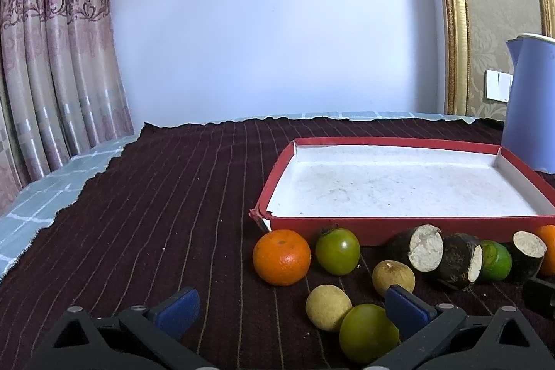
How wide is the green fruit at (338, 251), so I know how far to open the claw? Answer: ~3.5 centimeters.
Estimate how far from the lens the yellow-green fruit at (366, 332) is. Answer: ~14.0 centimeters.
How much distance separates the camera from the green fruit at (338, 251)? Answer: ~20.0 centimeters.
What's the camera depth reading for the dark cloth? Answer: ~31.2 centimeters.
